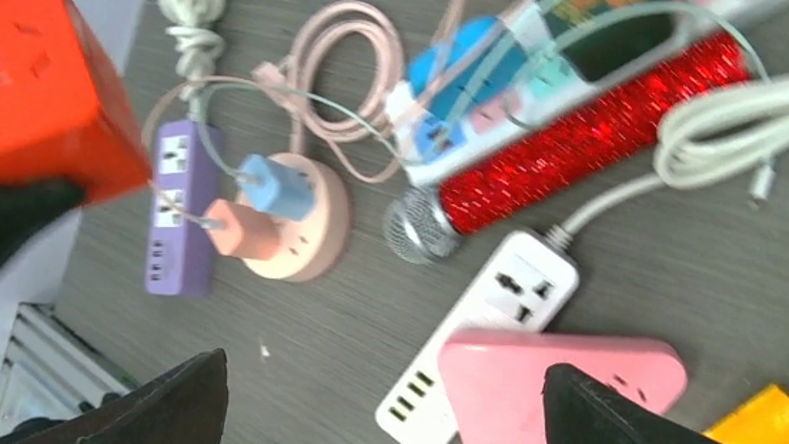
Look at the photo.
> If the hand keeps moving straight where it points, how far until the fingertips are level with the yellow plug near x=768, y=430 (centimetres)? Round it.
About 6 centimetres
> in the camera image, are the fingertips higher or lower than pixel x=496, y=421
Higher
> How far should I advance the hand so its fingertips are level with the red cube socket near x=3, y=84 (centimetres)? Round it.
About 9 centimetres
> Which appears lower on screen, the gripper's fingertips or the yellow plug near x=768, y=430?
The yellow plug near x=768, y=430
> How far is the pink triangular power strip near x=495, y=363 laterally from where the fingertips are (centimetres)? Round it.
Right by 6 centimetres
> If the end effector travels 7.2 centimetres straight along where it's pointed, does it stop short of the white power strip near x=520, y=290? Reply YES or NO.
YES
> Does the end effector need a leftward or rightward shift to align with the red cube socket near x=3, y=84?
Left
